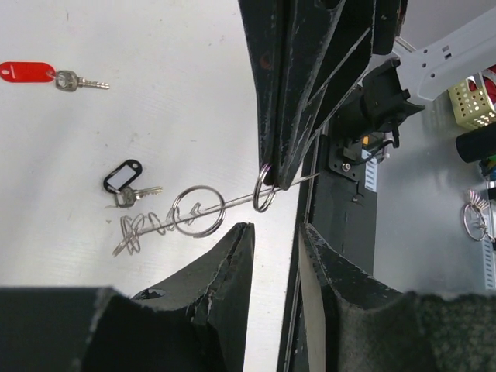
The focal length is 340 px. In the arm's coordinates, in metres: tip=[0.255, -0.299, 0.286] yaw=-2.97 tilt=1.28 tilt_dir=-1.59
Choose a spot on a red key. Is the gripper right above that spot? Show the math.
Red key: pixel (15, 71)
Spot straight below the gripper: (149, 276)
Gap right in the image ≈ -0.161 m
Gap up in the image ≈ 0.196 m
Image right, in the arm's axes = (cos(yaw), sin(yaw)) = (cos(-2.97), sin(-2.97)) = (-0.985, -0.171)
Image up, in the arm's axes = (-sin(yaw), cos(yaw)) = (0.171, -0.985)
Move = gap right × image right + gap up × image up = -0.161 × (-0.985, -0.171) + 0.196 × (0.171, -0.985) = (0.192, -0.166) m
New position = tip + move = (0.255, -0.299) + (0.192, -0.166) = (0.447, -0.465) m
Distance to move = √(0.192² + (-0.166)²) = 0.254 m
Lined up (within 0.02 m)? 0.254 ≥ 0.02, so no
